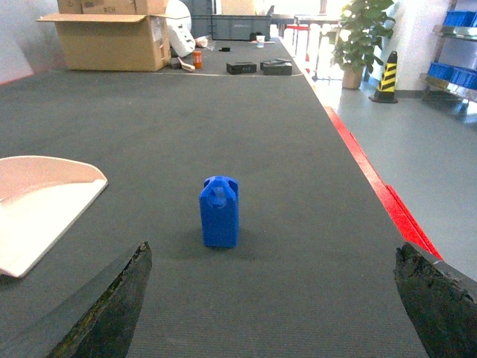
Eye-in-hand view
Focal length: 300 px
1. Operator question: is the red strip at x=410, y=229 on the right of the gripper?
Yes
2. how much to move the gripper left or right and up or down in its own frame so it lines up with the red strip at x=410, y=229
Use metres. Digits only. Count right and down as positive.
[0.237, 0.207]
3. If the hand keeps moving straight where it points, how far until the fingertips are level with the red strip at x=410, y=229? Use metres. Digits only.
0.270
